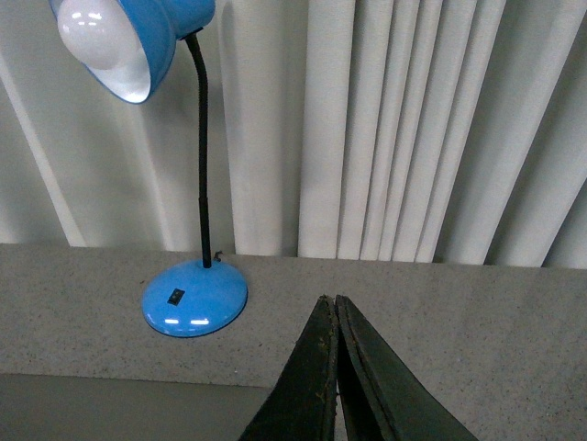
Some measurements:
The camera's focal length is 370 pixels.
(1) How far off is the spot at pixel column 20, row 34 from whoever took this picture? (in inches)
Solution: 16.5
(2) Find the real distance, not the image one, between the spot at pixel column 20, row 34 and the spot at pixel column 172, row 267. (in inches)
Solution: 13.1
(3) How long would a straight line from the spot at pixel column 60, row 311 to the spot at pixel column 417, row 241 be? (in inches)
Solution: 20.1
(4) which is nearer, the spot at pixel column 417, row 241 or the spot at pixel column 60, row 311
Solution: spot at pixel column 60, row 311
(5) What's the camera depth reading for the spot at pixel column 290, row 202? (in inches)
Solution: 22.3
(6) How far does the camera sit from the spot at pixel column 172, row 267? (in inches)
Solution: 20.8
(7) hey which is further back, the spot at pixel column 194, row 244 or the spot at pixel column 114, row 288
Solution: spot at pixel column 194, row 244
